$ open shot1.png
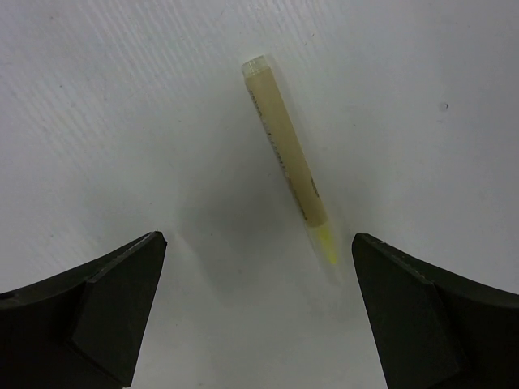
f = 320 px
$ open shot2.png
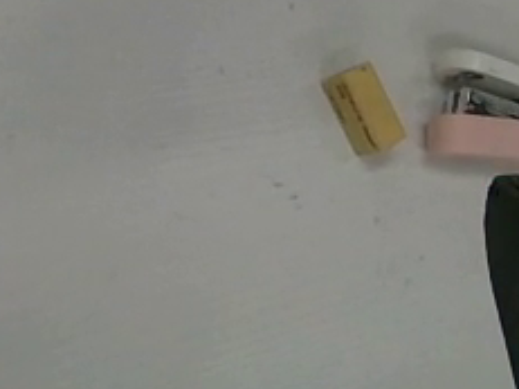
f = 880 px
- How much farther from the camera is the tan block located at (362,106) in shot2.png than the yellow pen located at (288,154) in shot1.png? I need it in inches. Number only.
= 6.9
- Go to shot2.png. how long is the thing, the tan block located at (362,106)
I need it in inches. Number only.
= 1.3
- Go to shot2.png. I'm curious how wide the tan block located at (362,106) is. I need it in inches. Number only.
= 0.8
